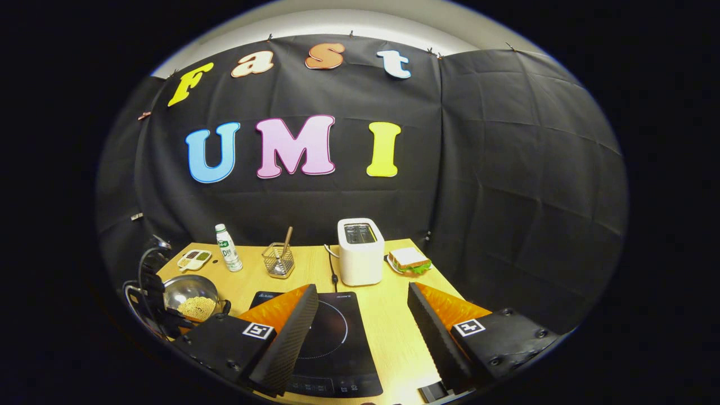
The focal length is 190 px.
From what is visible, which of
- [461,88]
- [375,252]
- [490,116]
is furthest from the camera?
[461,88]

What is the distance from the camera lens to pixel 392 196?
3.135 feet

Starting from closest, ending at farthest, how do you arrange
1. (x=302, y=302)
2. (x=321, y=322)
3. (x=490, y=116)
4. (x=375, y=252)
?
(x=302, y=302), (x=321, y=322), (x=375, y=252), (x=490, y=116)

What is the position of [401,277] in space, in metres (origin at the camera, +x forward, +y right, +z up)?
(0.545, 0.134, -0.260)

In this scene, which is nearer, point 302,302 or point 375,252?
point 302,302

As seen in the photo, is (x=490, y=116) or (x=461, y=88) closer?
(x=490, y=116)

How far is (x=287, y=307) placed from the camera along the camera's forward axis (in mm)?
97

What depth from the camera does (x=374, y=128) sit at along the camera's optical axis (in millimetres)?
832

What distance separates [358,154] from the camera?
0.852 m

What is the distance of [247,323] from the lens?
6.3 centimetres

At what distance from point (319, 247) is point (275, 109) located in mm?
775

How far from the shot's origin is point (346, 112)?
2.550ft

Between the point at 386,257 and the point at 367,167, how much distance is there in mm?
494

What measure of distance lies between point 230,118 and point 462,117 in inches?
49.38

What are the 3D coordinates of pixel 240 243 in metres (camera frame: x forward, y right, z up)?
(0.819, -0.664, -0.225)

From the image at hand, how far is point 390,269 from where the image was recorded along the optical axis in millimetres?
590

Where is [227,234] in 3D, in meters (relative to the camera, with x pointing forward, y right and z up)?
(0.516, -0.482, -0.113)

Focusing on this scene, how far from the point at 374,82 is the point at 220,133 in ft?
2.826

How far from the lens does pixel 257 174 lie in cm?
75.0

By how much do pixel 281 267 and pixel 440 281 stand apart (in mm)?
523

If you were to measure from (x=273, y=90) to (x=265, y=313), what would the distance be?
3.248 ft

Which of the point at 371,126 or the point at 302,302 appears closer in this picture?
the point at 302,302

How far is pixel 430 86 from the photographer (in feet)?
2.768
